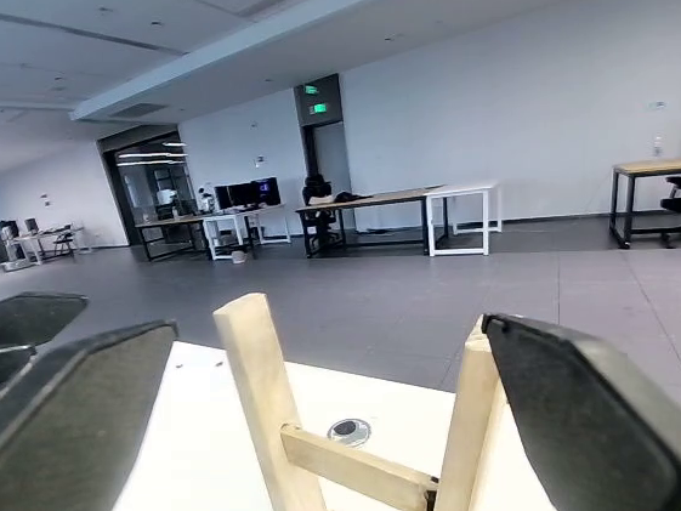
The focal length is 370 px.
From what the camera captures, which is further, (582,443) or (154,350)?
(154,350)

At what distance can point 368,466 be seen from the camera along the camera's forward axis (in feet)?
0.576

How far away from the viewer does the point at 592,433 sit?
5.8 cm

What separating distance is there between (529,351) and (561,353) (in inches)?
0.41

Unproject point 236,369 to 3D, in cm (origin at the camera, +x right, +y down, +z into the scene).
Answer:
(-5.5, 6.1, 19.2)

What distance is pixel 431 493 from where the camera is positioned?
159 millimetres

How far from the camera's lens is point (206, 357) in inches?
24.90

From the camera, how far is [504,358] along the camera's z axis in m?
0.088

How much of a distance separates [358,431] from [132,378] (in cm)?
37.5

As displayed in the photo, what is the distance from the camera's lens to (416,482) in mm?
164

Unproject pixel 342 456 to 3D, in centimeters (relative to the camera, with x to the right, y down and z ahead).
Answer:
(0.1, 10.3, 18.2)

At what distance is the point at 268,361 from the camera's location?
199mm

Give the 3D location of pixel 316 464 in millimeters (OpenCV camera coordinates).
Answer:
(-13, 113, 192)

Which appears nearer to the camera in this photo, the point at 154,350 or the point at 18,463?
the point at 18,463

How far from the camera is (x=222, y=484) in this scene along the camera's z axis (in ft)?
1.161

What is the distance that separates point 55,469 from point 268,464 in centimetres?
16.7

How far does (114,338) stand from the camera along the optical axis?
0.238 feet

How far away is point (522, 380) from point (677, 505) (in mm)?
36

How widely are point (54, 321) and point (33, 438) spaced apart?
191mm
